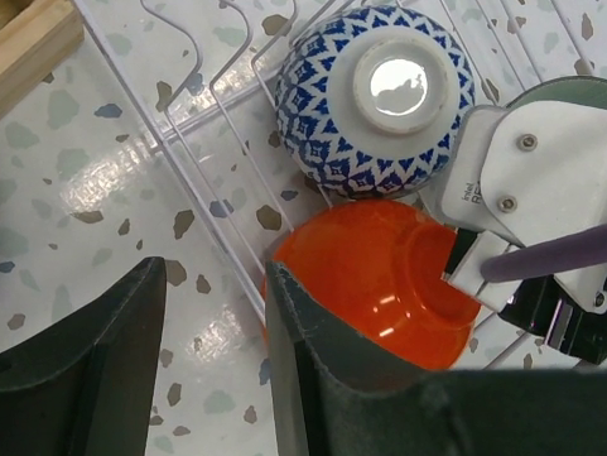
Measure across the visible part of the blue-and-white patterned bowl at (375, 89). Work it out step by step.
Actual size ≈ 10.7 cm
Edges: (332, 189), (410, 10)
Size in the image = sqrt((410 - 332)^2 + (189 - 10)^2) = 195 px
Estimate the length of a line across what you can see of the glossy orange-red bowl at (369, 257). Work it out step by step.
Actual size ≈ 9.6 cm
Edges: (311, 219), (472, 326)
Size in the image = sqrt((472 - 311)^2 + (326 - 219)^2) = 193 px
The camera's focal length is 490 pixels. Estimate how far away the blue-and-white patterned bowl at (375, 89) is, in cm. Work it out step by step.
Depth = focal length * actual size / size in the image = 490 * 10.7 / 195 = 26.9 cm
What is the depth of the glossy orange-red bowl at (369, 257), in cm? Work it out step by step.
Depth = focal length * actual size / size in the image = 490 * 9.6 / 193 = 24.4 cm
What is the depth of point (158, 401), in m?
0.297
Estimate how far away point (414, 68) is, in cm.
25.0
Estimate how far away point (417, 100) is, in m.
0.251
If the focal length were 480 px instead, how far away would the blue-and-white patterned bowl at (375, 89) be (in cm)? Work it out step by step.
Depth = focal length * actual size / size in the image = 480 * 10.7 / 195 = 26.3 cm
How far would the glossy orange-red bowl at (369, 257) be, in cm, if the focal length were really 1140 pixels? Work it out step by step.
Depth = focal length * actual size / size in the image = 1140 * 9.6 / 193 = 56.7 cm
